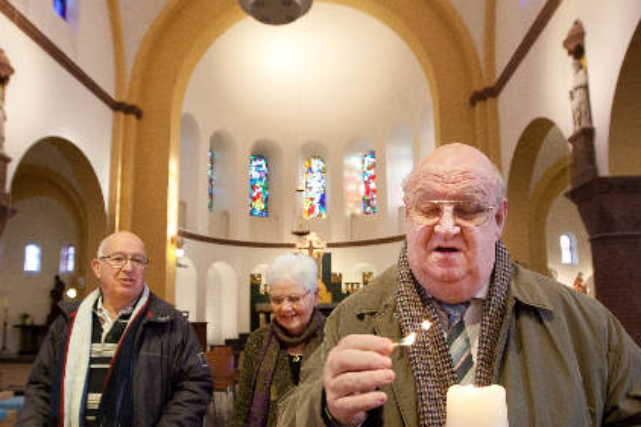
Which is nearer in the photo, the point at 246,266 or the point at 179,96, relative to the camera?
the point at 179,96

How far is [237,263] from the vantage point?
57.2 feet

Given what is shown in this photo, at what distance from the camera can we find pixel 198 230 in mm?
16015

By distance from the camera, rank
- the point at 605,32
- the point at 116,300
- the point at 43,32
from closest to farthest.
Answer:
1. the point at 116,300
2. the point at 605,32
3. the point at 43,32

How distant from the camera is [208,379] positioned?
2.51 metres

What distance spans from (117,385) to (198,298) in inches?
537

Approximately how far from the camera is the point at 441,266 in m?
1.28

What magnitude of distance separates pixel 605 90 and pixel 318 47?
41.1ft

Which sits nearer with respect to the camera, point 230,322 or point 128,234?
point 128,234

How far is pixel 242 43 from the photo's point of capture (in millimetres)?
16932

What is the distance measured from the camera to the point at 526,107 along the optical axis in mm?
8474

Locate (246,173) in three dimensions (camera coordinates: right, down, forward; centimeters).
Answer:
(-253, -133, 1809)

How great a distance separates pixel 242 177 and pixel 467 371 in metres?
17.0

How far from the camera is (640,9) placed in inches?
215

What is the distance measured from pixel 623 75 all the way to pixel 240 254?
13.4 metres

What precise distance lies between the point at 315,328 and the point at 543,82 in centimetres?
652

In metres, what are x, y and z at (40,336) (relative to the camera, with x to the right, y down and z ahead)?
(-8.55, 3.75, 15.68)

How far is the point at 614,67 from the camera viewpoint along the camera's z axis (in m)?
5.94

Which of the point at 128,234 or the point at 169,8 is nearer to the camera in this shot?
the point at 128,234

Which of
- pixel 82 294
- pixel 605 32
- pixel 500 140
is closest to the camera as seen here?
pixel 605 32

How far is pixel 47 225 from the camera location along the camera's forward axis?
17.0 m

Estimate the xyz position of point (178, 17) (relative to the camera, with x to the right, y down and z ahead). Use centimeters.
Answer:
(-298, -408, 1124)

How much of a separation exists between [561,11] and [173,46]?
7.38 m
